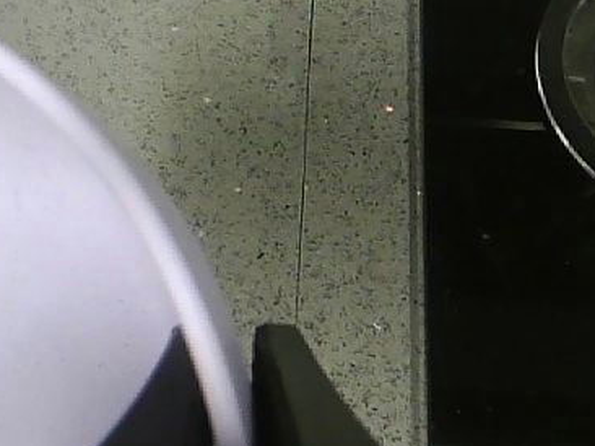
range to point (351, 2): 460 millimetres
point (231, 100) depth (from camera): 432 millimetres
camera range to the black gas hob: 413 millimetres
